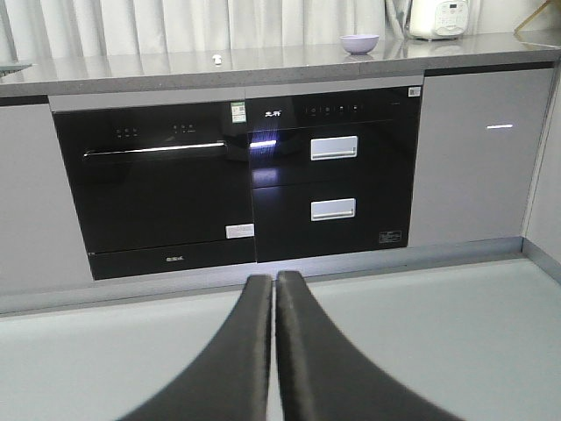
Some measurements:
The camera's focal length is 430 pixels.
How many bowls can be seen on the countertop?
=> There is one bowl on the countertop.
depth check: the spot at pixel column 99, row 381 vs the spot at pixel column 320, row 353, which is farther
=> The spot at pixel column 99, row 381.
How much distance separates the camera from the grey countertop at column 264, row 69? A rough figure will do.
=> ~1.3 m.
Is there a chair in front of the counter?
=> No, there isn't a chair.
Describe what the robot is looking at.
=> The view shows a long kitchen-style counter with a grey top, pale grey fronts and a large black section in the middle. A few items sit along the top, including a light purple bowl and a white appliance that is partly cut off. A dark vertical pole stands in the foreground over a pale floor.
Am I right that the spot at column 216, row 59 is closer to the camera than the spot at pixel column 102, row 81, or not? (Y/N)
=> N.
